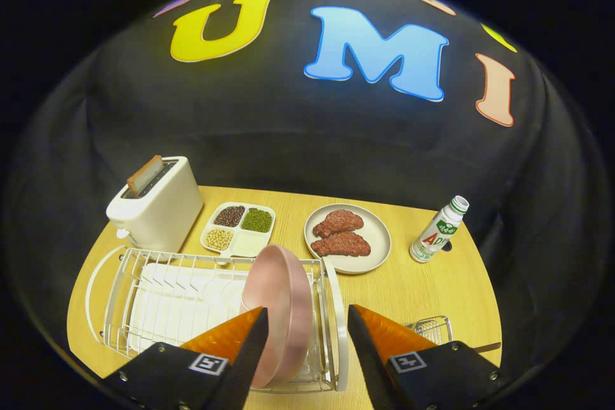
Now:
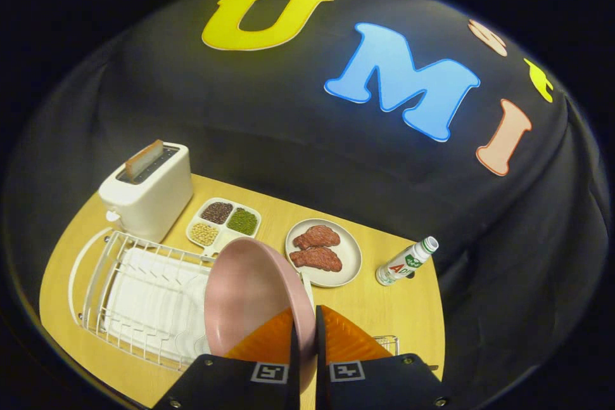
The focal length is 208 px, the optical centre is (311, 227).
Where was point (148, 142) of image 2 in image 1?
[147, 160]
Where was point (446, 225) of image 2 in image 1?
[470, 188]
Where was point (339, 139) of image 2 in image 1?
[335, 119]
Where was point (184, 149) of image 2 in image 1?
[183, 159]
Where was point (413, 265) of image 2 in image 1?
[447, 231]
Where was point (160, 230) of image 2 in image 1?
[173, 242]
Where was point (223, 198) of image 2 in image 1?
[234, 202]
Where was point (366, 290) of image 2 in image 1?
[402, 270]
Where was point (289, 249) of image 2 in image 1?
[310, 239]
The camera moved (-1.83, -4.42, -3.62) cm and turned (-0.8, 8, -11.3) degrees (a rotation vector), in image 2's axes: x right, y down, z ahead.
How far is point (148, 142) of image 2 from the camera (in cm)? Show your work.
In image 1: (147, 160)
Lens distortion: too large to triangulate
Depth by eye ≈ 50.7 cm
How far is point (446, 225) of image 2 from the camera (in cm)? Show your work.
In image 1: (470, 188)
Lens distortion: too large to triangulate
Depth by eye ≈ 67.9 cm
